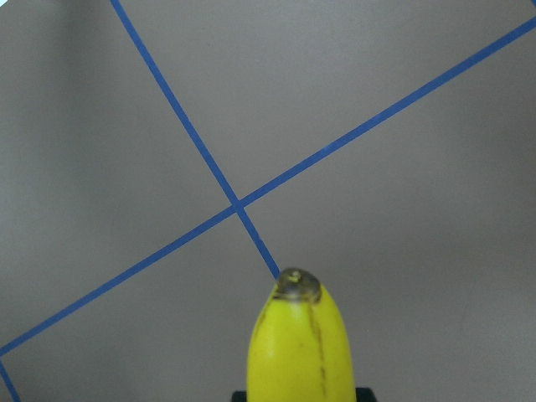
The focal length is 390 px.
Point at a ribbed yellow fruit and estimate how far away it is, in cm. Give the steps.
Location: (298, 358)
Opposite edges: (252, 335), (346, 335)
Apparent span = 346 − 252 = 94 px
Real span ≈ 3.3 cm
Distance = focal length × real span / apparent span = 390 × 3.3 / 94 = 13.7 cm
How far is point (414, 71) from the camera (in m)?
0.426
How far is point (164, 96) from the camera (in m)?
0.478
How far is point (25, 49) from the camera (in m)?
0.513
